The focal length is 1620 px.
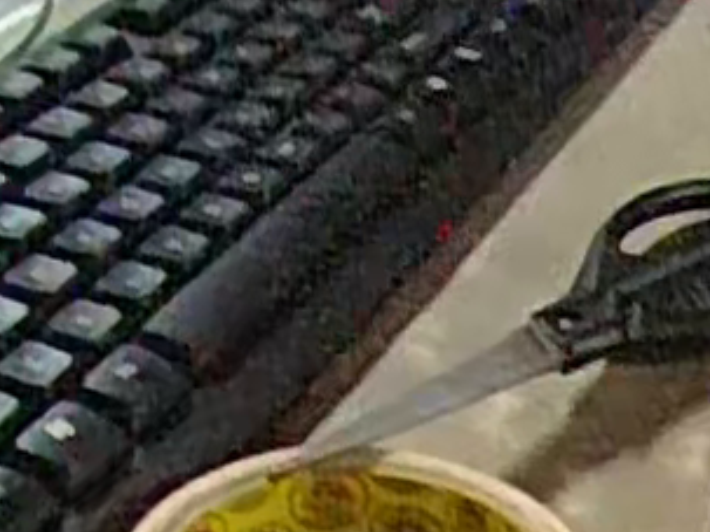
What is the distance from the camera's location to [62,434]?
32.8 cm

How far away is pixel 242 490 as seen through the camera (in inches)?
12.66

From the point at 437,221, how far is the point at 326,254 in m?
0.04

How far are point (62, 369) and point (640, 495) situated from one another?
129 millimetres

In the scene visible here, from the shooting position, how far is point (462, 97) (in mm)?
485

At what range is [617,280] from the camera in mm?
404

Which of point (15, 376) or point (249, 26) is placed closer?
point (15, 376)

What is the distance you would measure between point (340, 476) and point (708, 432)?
96mm

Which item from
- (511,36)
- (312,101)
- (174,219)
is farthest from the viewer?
(511,36)

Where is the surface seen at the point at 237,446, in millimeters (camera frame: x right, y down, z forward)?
(-25, 38, 346)

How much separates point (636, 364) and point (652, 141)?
0.14m

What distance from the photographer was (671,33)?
0.57 meters

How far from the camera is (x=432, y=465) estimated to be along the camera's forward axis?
1.094 ft

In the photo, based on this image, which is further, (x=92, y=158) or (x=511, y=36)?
(x=511, y=36)

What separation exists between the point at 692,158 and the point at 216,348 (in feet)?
0.64

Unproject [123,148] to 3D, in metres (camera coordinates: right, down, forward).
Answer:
(-0.061, -0.031, 0.426)

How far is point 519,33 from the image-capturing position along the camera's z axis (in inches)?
20.88

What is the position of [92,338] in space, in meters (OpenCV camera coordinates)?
(-0.058, 0.016, 0.358)

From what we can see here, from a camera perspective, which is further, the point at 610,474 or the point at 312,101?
the point at 312,101

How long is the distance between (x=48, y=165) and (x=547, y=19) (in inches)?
7.69

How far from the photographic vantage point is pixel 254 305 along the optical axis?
388 millimetres

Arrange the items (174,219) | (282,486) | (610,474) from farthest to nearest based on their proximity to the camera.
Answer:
(174,219) → (610,474) → (282,486)

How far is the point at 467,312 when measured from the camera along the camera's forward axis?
0.42 meters
